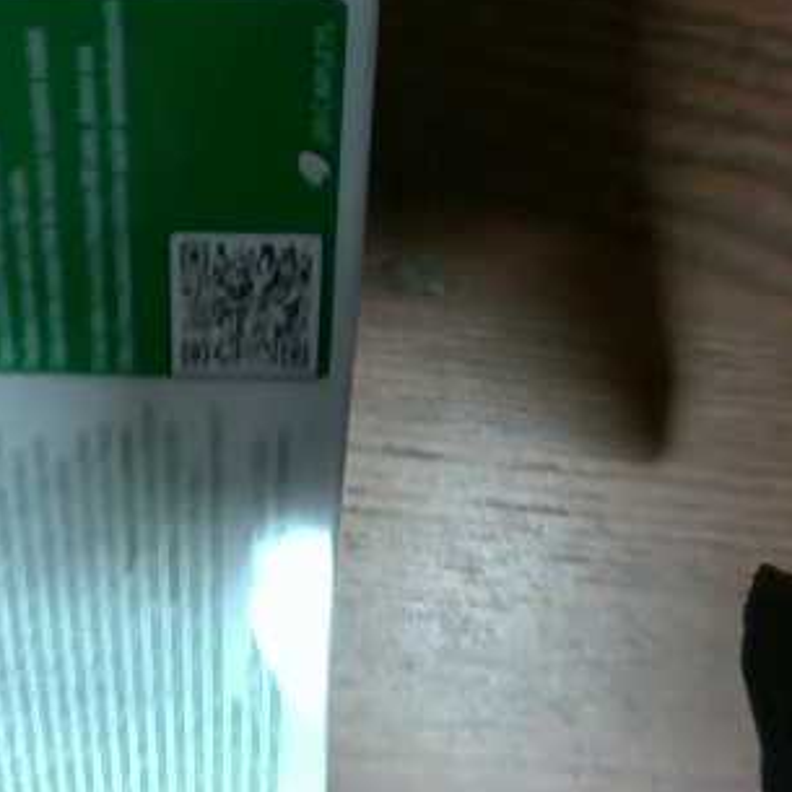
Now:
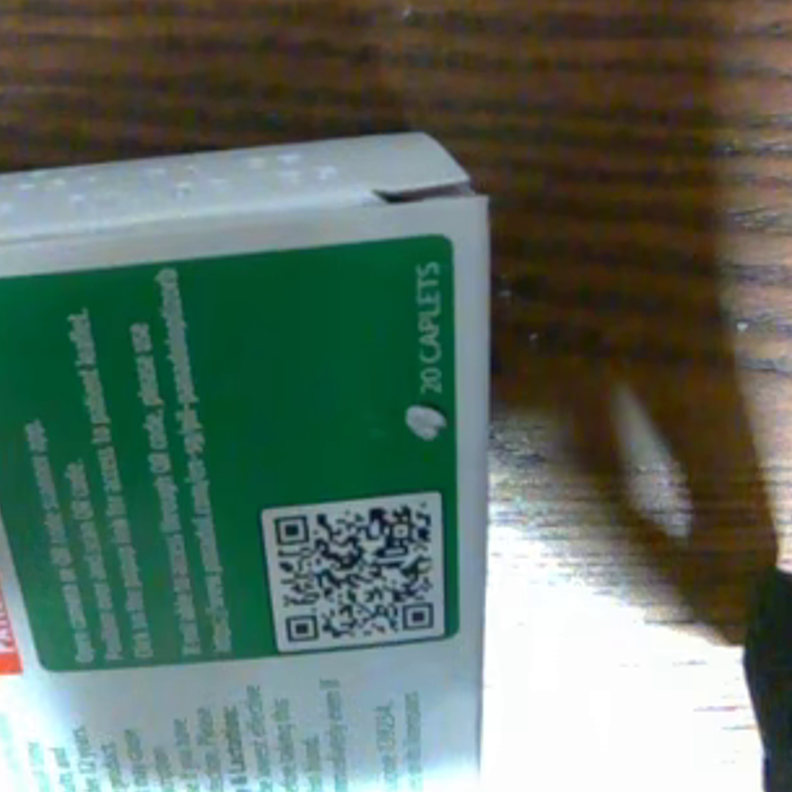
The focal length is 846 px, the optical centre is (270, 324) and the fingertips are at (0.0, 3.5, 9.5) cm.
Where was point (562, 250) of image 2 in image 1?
[502, 107]
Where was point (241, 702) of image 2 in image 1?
[137, 422]
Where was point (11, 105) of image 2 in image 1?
out of view
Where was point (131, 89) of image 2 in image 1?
out of view
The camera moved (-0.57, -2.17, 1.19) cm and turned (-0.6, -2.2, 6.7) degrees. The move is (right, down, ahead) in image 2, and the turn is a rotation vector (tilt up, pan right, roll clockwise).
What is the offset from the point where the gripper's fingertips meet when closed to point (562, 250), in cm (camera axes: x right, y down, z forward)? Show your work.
Same point in image 1: (502, 107)
Lens distortion: small
Without the rotation = (502, 107) rotated by (0.6, 2.2, -6.7) degrees = (510, 67)
Shift in y = 67 - 250 = -183 px
Pixels from centre = 67 - 324 = -257 px
Depth = (focal length * move down - pixels from centre * move ahead) / shift = (846 * (-2.17) - (-257) * 1.19) / (-183) = (-1835.82 - (-305.83)) / (-183) = -1529.99 / (-183) = 8.4 cm
Right of the camera = (x - centre x) * depth / focal length = (562 - 270) * 8.4 / 846 = 2.9 cm
Down from the camera = (y - centre y) * depth / focal length = (250 - 324) * 8.4 / 846 = -0.7 cm
Offset = (right, down, depth) - fingertips = (2.9, -0.7, 8.4) - (0.0, 3.5, 9.5) = (2.9, -4.2, -1.1) cm
Would the fingertips close on that exact spot? no
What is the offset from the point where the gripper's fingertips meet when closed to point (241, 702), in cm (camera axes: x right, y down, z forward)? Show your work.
Same point in image 1: (137, 422)
Lens distortion: small
Without the rotation = (137, 422) rotated by (0.6, 2.2, -6.7) degrees = (182, 425)
Shift in y = 425 - 702 = -277 px
Pixels from centre = 425 - 324 = 101 px
Depth = (focal length * move down - pixels from centre * move ahead) / shift = (846 * (-2.17) - 101 * 1.19) / (-277) = (-1835.82 - 120.19) / (-277) = -1956.01 / (-277) = 7.1 cm
Right of the camera = (x - centre x) * depth / focal length = (241 - 270) * 7.1 / 846 = -0.2 cm
Down from the camera = (y - centre y) * depth / focal length = (702 - 324) * 7.1 / 846 = 3.2 cm
Offset = (right, down, depth) - fingertips = (-0.2, 3.2, 7.1) - (0.0, 3.5, 9.5) = (-0.2, -0.3, -2.4) cm
Would the fingertips close on that exact spot? maybe
